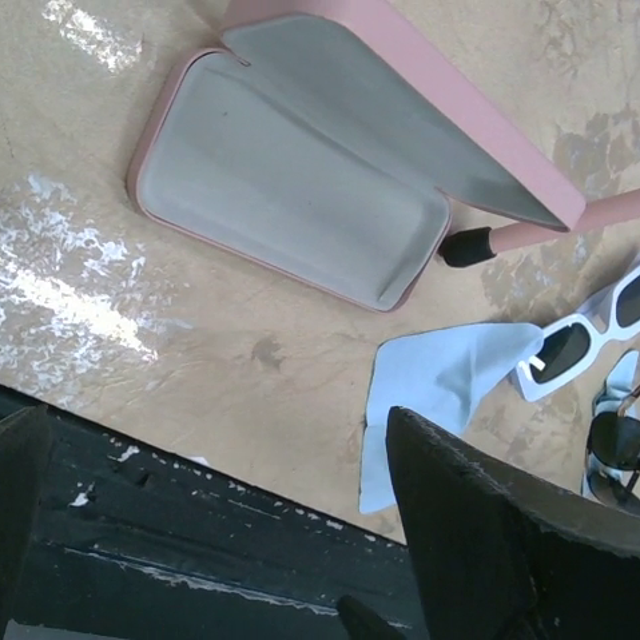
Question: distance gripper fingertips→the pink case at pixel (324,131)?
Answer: 16.3 cm

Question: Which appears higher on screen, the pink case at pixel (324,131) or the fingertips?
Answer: the pink case at pixel (324,131)

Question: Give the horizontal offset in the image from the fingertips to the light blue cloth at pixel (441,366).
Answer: 13.1 cm to the right

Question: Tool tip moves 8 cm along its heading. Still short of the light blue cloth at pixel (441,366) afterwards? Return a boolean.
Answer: true

